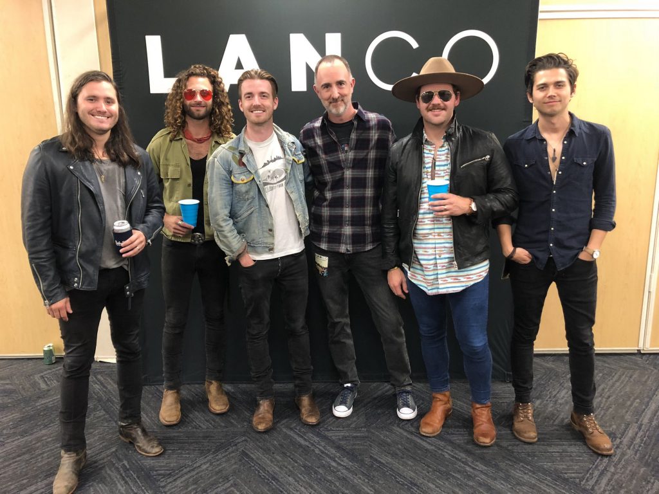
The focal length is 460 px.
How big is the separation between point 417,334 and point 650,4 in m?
2.66

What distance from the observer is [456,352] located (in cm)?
312

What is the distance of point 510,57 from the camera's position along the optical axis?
281 cm

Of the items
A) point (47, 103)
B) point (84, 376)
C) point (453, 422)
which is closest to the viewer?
point (84, 376)

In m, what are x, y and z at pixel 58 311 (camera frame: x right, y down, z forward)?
(-1.16, 0.28, 1.98)

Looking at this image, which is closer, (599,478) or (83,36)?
(599,478)

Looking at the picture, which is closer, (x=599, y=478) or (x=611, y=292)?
(x=599, y=478)

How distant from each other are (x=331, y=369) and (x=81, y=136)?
81.6 inches

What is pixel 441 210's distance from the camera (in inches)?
86.3

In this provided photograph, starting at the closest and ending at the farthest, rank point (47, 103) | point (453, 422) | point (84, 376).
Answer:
point (84, 376) → point (453, 422) → point (47, 103)

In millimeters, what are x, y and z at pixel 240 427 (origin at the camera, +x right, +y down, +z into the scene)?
(-512, 1038, 2668)

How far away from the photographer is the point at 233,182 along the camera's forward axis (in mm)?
2377

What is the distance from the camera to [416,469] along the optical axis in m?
2.29

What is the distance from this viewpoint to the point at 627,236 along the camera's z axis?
336cm

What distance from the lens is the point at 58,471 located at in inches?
86.5

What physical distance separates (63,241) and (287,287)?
1108 mm

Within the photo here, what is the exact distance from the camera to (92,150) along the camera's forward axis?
2066 millimetres

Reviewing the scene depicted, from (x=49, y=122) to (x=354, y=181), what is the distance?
7.63 feet

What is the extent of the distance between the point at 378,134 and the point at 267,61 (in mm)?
898

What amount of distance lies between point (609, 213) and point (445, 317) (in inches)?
37.0

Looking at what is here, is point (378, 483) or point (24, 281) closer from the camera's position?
point (378, 483)

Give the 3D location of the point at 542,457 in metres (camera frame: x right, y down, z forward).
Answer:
(1.08, 1.06, 2.34)

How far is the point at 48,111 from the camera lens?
10.8 feet
